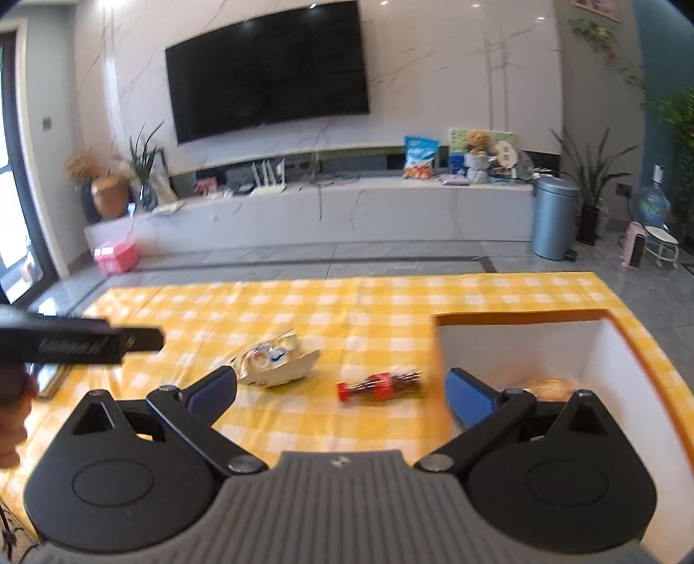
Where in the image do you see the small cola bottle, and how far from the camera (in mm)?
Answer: (380, 386), 338 mm
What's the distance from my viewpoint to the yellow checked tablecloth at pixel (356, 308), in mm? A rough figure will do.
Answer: 507 mm from the camera.
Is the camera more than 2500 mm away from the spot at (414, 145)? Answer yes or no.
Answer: No.
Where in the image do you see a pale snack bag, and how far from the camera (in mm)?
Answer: (276, 362), 359 mm
